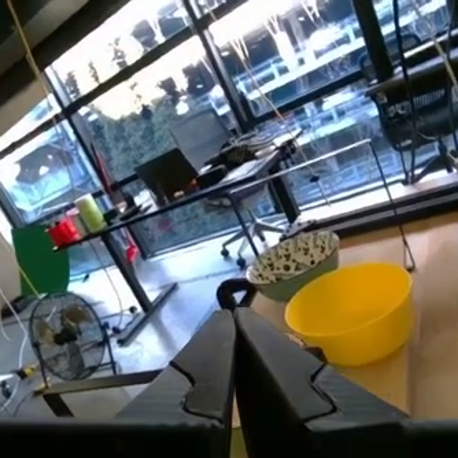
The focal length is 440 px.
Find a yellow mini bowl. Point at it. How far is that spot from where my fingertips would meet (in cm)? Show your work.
Where the fingertips would meet: pixel (235, 327), depth ~ 11.0 cm
Yellow mini bowl: pixel (359, 309), depth ~ 44.4 cm
Forward = object depth - fingertip depth = 44.4 - 11.0 = 33.4 cm
Right of the fingertips ~ 15.6 cm
Down from the fingertips ~ 4.0 cm
Straight-line distance = sqrt(forward**2 + right**2 + down**2) = sqrt(33.4**2 + 15.6**2 + 4.0**2) = 37.1 cm
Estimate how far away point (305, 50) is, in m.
2.976
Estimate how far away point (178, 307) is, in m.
3.081
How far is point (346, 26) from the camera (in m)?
2.805
